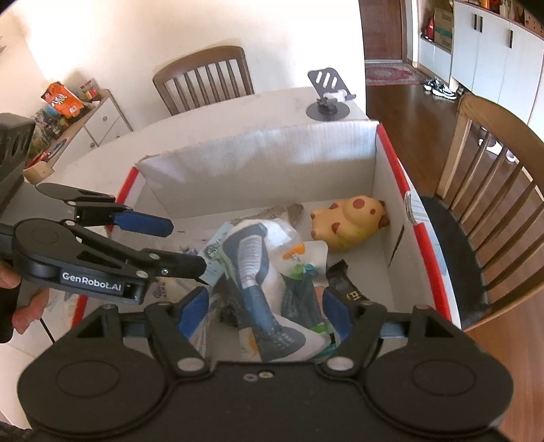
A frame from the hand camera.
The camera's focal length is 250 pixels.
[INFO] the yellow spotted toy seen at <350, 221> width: 0.05 m
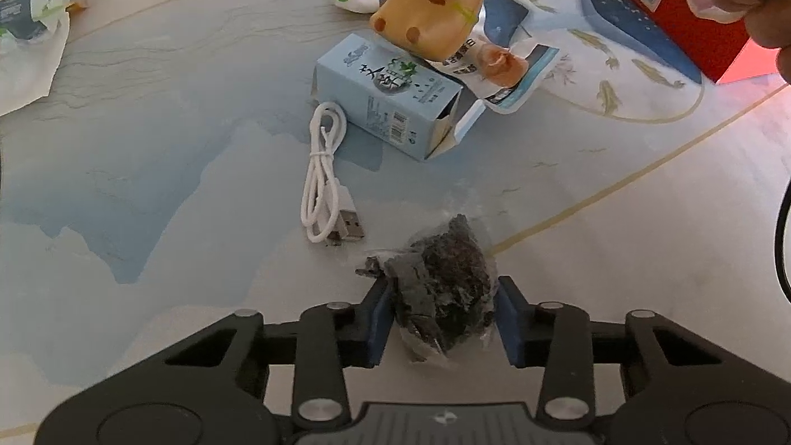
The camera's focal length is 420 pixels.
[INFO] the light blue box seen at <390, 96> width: 0.04 m
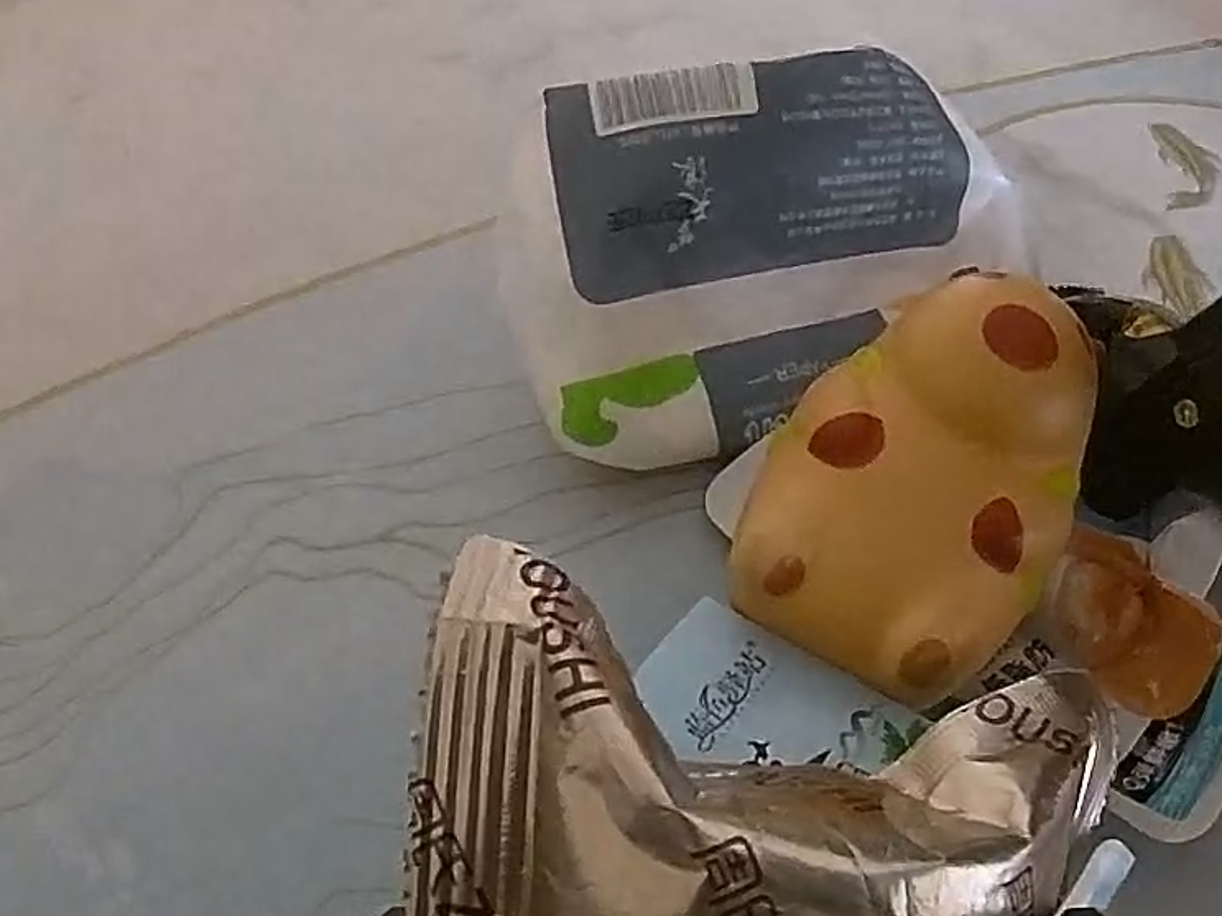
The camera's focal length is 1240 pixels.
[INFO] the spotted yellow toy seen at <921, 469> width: 0.05 m
